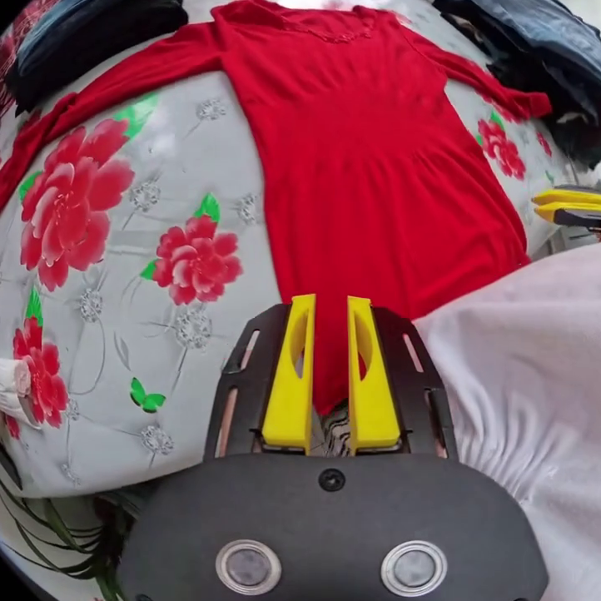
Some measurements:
Input: For the log: distance between the surface at (472, 171) and the surface at (394, 410)? (in cm)
Output: 32.2
Input: Range to the surface at (161, 472)? (in cm)
Output: 18.1
Input: Give the depth of the surface at (394, 410) relative to the camera. (in cm)
Output: 6.5
Input: Tell me how much more distant the surface at (480, 167) is than the surface at (181, 133). (in cm)
Output: 2.9
Input: Estimate how far from the lens the surface at (285, 477) is. (in cm)
Output: 4.7
Input: What distance is the surface at (225, 198) from the camera at? (in cm)
Output: 20.0
Input: depth from camera for the surface at (472, 171)
(in cm)
Output: 22.3
